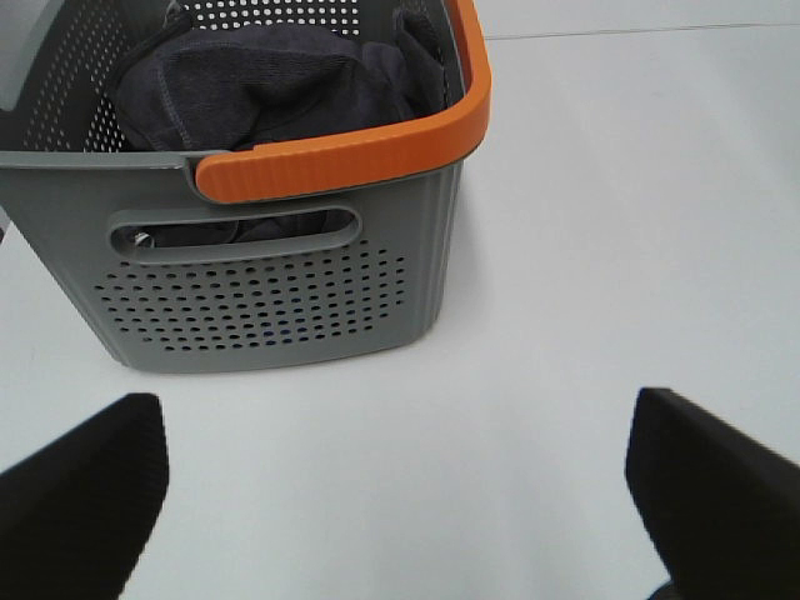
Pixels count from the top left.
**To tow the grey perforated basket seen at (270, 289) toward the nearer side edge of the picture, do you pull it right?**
no

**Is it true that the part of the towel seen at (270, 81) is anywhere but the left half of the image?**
no

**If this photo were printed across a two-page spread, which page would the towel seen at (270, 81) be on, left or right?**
left

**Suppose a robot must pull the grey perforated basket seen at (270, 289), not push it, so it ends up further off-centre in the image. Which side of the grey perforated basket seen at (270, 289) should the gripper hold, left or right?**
left

